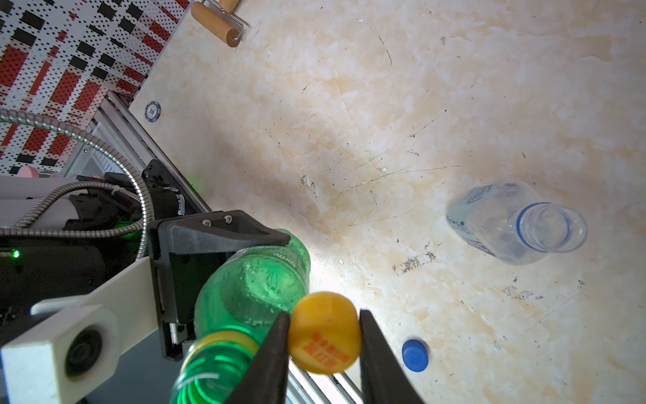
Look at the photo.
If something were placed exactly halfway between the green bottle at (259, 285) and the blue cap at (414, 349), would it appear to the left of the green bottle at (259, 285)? no
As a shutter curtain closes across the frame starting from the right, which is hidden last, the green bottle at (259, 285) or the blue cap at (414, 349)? the green bottle
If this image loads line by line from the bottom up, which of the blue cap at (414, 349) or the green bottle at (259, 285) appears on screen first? the blue cap
